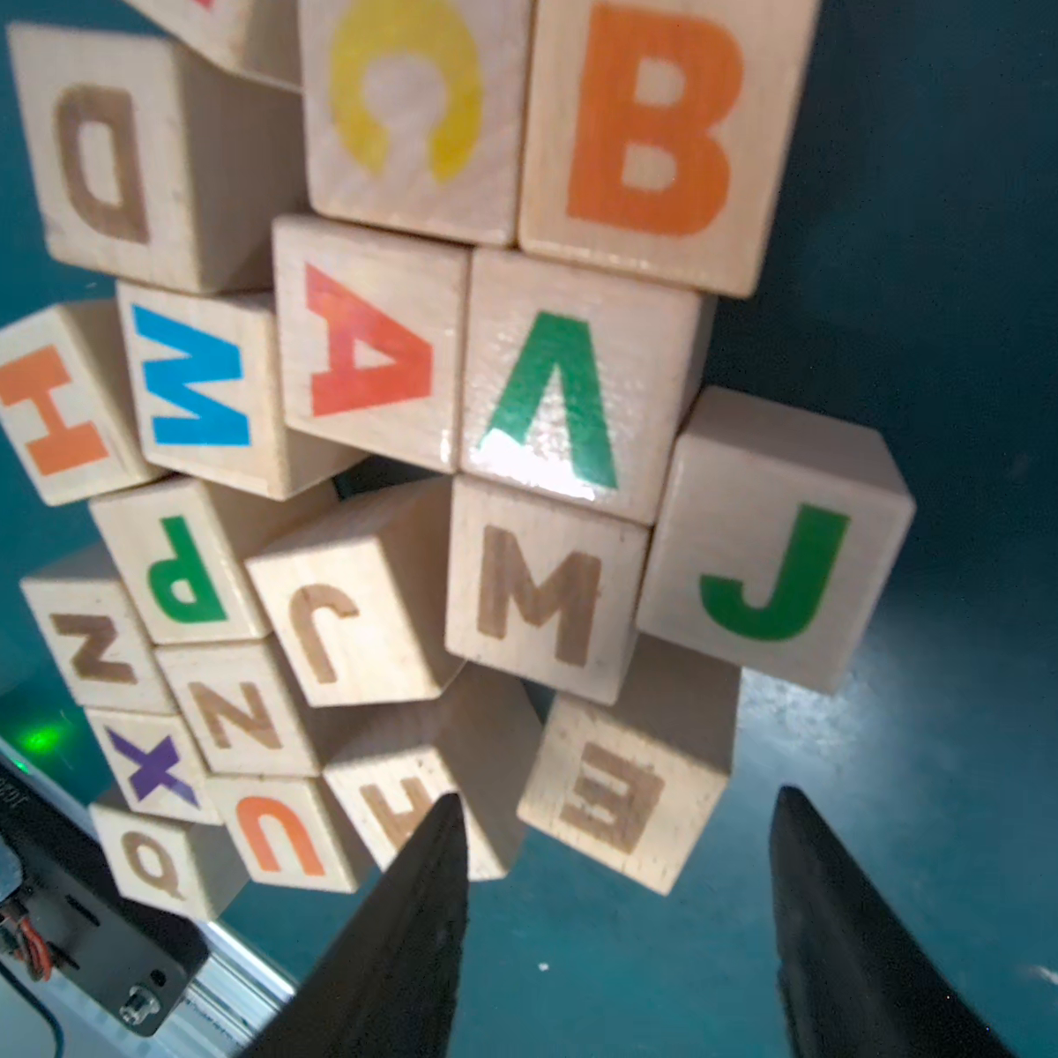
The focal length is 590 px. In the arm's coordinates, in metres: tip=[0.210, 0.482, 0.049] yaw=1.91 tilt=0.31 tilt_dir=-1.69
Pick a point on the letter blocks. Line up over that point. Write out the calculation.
Letter blocks: pixel (564, 393)
Where the gripper would land: (636, 835)
Gap right in the image ≈ -0.011 m
Gap up in the image ≈ 0.066 m
Image right, in the arm's axes = (cos(yaw), sin(yaw)) = (cos(1.91), sin(1.91)) = (-0.333, 0.943)
Image up, in the arm's axes = (-sin(yaw), cos(yaw)) = (-0.943, -0.333)
Move = gap right × image right + gap up × image up = -0.011 × (-0.333, 0.943) + 0.066 × (-0.943, -0.333) = (-0.059, -0.032) m
Goal = tip + move = (0.210, 0.482) + (-0.059, -0.032) = (0.151, 0.450) m
Distance to move = √((-0.059)² + (-0.032)²) = 0.067 m
Already lined up (within 0.02 m)? 0.067 ≥ 0.02, so no
